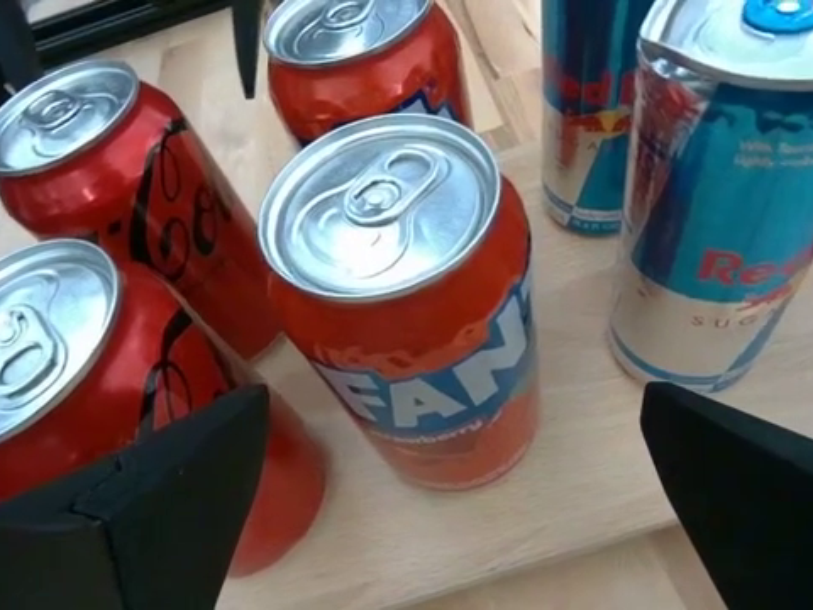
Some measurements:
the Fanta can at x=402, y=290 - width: 2.3 in
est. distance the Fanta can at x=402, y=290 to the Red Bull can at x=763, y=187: 3.1 in
